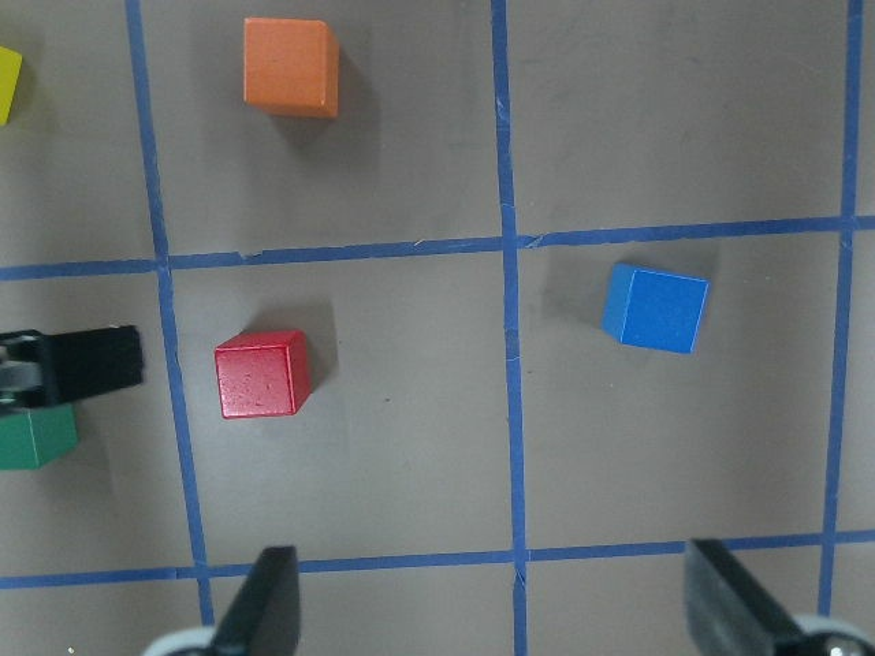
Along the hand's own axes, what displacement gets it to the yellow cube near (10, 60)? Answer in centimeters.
Left 28.9 cm, up 20.1 cm, forward 26.8 cm.
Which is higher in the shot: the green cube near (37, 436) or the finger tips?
The green cube near (37, 436).
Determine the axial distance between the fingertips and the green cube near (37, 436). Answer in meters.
0.257 m.
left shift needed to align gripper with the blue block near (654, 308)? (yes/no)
No.
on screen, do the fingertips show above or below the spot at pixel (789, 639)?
Above.
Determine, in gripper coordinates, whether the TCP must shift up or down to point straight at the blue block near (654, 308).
Up.
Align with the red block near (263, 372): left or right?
Left.
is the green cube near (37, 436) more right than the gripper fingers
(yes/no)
No.
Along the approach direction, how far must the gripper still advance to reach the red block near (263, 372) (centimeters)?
24.8 cm.
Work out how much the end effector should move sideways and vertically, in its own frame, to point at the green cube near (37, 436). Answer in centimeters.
Left 28.1 cm, down 4.3 cm.
